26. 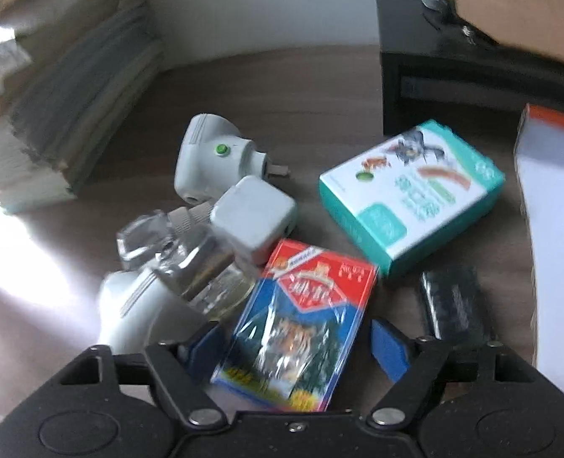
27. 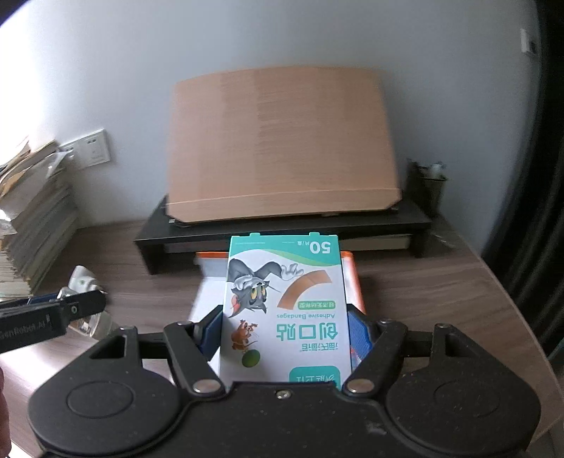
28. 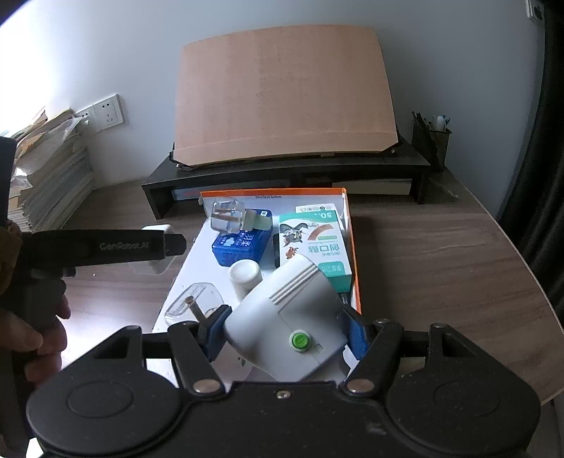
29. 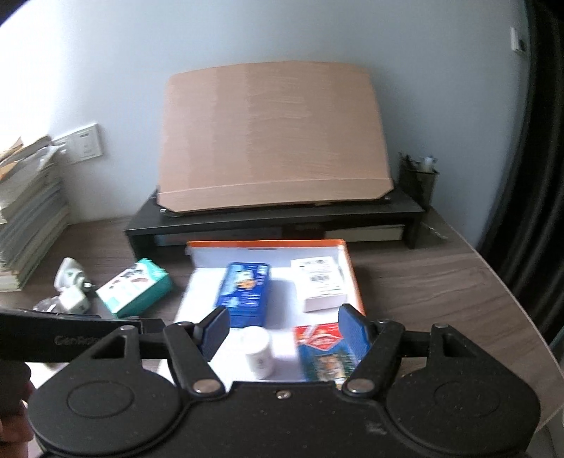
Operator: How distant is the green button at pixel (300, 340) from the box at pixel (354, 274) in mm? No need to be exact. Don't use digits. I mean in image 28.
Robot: one hundred sixty-four millimetres
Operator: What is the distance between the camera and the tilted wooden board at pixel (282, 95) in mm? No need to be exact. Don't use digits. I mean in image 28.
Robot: three hundred ninety-five millimetres
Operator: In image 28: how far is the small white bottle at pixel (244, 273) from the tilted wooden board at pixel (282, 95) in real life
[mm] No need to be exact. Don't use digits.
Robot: three hundred nineteen millimetres
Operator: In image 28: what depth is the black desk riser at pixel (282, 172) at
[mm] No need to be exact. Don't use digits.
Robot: three hundred eighty-nine millimetres
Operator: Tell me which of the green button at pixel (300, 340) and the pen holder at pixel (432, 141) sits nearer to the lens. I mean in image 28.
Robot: the green button
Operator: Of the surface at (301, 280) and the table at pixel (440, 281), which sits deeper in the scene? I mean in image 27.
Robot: the table at pixel (440, 281)
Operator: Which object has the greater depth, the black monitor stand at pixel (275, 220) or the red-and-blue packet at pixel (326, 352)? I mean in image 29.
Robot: the black monitor stand
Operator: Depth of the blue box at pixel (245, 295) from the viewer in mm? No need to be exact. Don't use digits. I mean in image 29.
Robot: three hundred nine millimetres
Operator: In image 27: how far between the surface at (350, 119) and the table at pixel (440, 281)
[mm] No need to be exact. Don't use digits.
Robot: three hundred sixteen millimetres
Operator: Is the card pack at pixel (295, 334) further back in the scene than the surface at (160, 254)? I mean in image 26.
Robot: no
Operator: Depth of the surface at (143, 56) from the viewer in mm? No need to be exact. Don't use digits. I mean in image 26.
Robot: three hundred seventy-six millimetres
